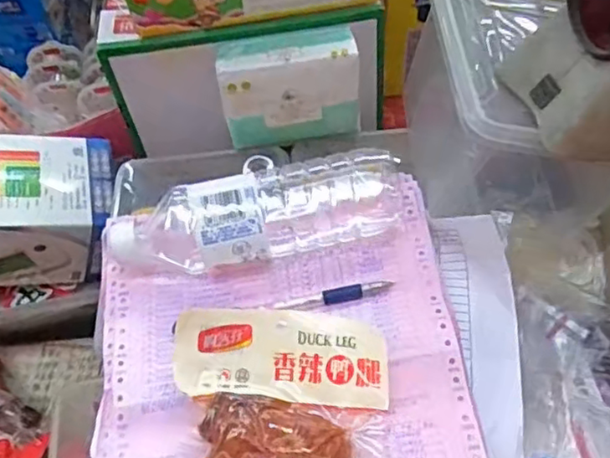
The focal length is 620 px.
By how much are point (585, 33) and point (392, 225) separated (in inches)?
7.41

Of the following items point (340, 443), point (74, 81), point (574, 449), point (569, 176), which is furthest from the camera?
point (74, 81)

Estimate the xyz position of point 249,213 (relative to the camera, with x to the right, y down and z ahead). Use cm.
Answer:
(-3.9, -1.1, 43.7)

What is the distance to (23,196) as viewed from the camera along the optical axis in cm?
55.4

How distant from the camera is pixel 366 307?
44.9cm

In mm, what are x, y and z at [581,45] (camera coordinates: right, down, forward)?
(170, -112, 380)

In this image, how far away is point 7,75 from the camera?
2.444 ft

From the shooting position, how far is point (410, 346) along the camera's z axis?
1.401ft

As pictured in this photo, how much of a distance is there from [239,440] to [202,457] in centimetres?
2.8

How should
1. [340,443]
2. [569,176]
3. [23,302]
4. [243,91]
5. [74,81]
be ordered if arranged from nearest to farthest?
[340,443] < [243,91] < [569,176] < [23,302] < [74,81]

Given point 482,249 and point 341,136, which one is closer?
point 482,249

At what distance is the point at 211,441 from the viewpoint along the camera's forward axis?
1.319 feet

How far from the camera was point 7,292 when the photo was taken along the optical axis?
0.65 metres

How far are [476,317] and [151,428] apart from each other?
0.799 ft

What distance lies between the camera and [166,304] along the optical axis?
18.52 inches

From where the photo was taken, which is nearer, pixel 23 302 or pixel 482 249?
pixel 482 249

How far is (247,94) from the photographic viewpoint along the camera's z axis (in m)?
0.51

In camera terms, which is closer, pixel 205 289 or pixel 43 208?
pixel 205 289

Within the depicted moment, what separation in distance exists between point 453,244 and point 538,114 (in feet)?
0.40

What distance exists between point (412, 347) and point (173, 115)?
307 mm

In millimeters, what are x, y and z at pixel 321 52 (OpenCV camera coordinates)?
(13, -142, 499)

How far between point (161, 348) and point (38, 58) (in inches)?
17.42

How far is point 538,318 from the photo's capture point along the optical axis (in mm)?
496
